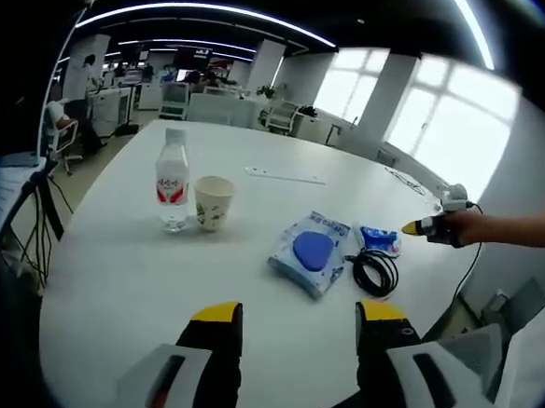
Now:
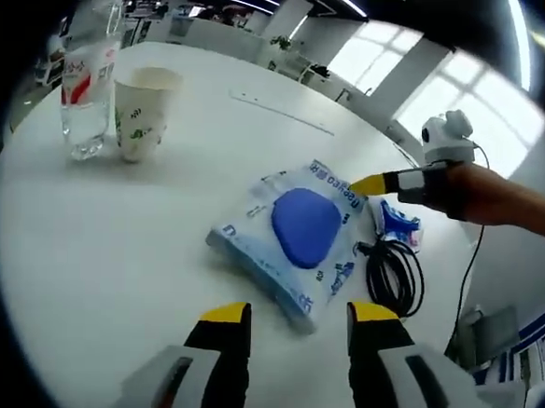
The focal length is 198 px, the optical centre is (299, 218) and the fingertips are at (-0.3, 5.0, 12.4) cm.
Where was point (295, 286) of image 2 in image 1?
[310, 278]
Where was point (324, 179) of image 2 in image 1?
[320, 222]
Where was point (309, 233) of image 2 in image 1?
[315, 254]
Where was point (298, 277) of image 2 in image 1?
[311, 275]
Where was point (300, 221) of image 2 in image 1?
[309, 249]
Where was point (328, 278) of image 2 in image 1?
[328, 274]
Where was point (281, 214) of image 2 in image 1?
[298, 247]
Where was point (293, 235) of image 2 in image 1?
[306, 256]
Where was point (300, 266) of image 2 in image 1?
[312, 271]
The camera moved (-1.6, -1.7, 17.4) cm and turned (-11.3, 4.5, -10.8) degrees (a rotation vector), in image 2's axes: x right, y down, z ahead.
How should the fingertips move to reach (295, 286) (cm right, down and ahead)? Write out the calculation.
In image 1: (310, 278)
Lens distortion: small
Without the rotation = (310, 278) rotated by (11.3, -4.5, 10.8) degrees = (287, 237)
Disparity in y = 237 - 286 = -49 px
Pixels from centre = 237 - 218 = 19 px
Depth = (focal length × move down - pixels from centre × move ahead) / disparity = (198 × (-1.7) - 19 × 17.4) / (-49) = (-336.6 - 330.6) / (-49) = -667.2 / (-49) = 13.6 cm
Right of the camera ≈ -0.3 cm
Down from the camera ≈ 4.9 cm
From the fingertips = (right, down, depth) - fingertips = (-0.3, 4.9, 13.6) - (-0.3, 5.0, 12.4) = (0.0, -0.1, 1.2) cm
Between the fingers? maybe
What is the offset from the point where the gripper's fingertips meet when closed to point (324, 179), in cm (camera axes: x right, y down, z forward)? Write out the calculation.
In image 1: (320, 222)
Lens distortion: small
Without the rotation = (320, 222) rotated by (11.3, -4.5, 10.8) degrees = (307, 185)
Disparity in x = 307 - 324 = -17 px
Pixels from centre = 307 - 299 = 8 px
Depth = (focal length × move right - pixels from centre × move ahead) / disparity = (198 × (-1.6) - 8 × 17.4) / (-17) = (-316.8 - 139.2) / (-17) = -456 / (-17) = 26.8 cm
Right of the camera = (x - centre x) × depth / focal length = (324 - 299) × 26.8 / 198 = 3.4 cm
Down from the camera = (y - centre y) × depth / focal length = (179 - 218) × 26.8 / 198 = -5.3 cm
From the fingertips = (right, down, depth) - fingertips = (3.4, -5.3, 26.8) - (-0.3, 5.0, 12.4) = (3.7, -10.3, 14.4) cm
Between the fingers? no
